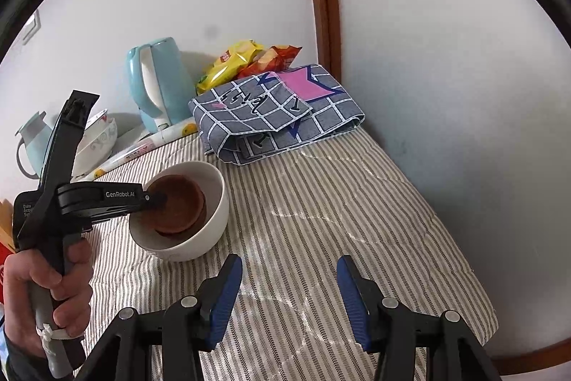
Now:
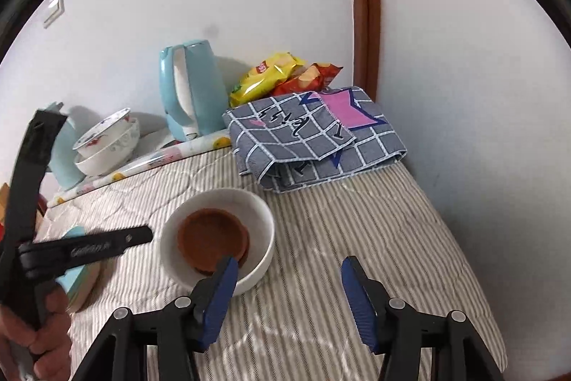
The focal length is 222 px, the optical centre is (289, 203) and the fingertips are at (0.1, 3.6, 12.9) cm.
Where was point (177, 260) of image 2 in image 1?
[146, 232]
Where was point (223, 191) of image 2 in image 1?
[185, 165]
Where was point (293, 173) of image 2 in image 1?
[253, 146]
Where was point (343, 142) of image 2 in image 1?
[299, 113]
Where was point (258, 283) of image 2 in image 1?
[217, 245]
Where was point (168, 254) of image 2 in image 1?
[139, 230]
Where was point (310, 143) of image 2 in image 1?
[268, 118]
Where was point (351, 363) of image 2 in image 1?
[312, 322]
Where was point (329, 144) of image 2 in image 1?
[287, 116]
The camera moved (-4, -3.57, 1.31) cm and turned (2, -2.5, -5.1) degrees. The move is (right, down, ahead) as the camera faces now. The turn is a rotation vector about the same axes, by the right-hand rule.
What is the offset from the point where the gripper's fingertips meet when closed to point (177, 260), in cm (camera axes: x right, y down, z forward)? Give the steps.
Match in image 1: (146, 232)
Lens distortion: too large to triangulate
Depth by eye ≈ 20.4 cm
Right of the camera ≈ -11.7 cm
Down from the camera ≈ 5.9 cm
From the fingertips = (right, down, depth) - fingertips = (-11.7, 5.9, 20.4) - (0.1, 3.6, 12.9) = (-11.8, 2.3, 7.5) cm
Between the fingers? no
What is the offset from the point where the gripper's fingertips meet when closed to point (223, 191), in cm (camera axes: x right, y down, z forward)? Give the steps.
Match in image 1: (185, 165)
Lens distortion: too large to triangulate
Depth by eye ≈ 24.3 cm
Right of the camera ≈ -7.5 cm
Down from the camera ≈ -1.4 cm
From the fingertips = (right, down, depth) - fingertips = (-7.5, -1.4, 24.3) - (0.1, 3.6, 12.9) = (-7.6, -5.0, 11.4) cm
Between the fingers? no
